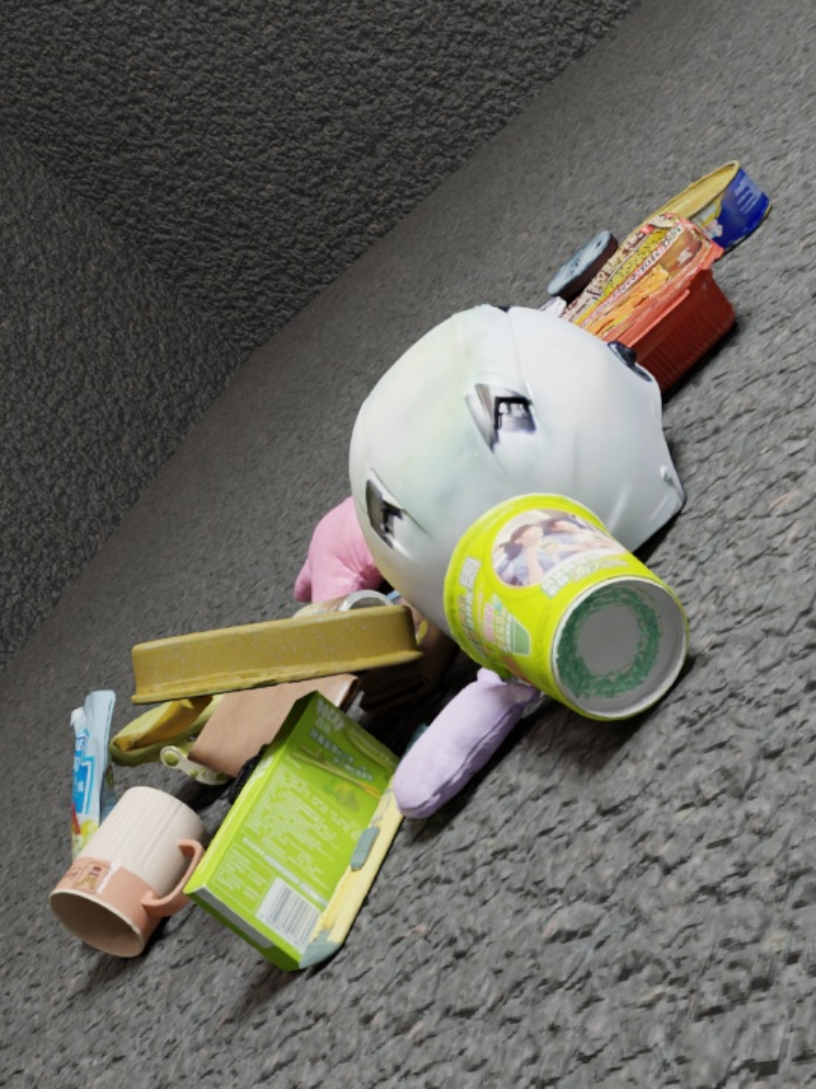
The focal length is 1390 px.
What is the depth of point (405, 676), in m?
1.022
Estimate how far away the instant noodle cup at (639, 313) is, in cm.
108.4
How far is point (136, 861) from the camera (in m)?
1.035
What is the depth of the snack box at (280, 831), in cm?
86.7
